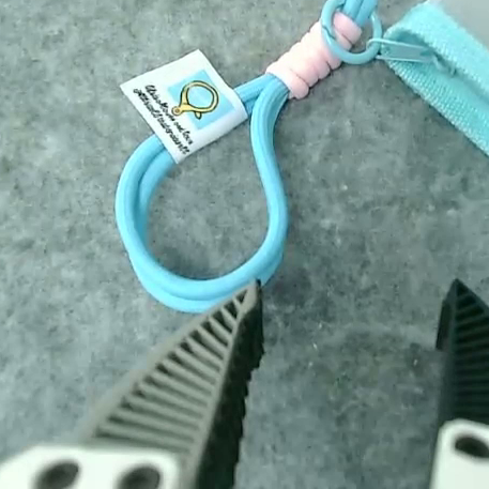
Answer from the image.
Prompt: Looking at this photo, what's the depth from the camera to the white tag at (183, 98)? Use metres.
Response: 0.17 metres or so.

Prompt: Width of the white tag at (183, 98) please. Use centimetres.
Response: Maybe 3 centimetres.

